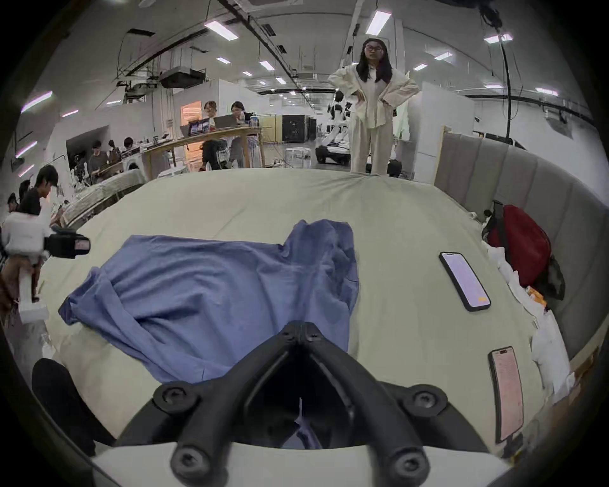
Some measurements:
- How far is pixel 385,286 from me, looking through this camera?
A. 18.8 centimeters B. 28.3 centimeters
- B.
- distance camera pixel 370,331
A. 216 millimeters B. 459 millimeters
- A.
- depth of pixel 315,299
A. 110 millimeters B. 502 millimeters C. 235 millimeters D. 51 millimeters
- C.
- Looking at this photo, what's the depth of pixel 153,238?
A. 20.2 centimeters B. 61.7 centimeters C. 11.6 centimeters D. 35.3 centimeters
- D.
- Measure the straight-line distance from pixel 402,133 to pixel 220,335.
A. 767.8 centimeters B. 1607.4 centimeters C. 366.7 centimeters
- C.
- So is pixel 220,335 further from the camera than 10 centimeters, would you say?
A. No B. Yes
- B.
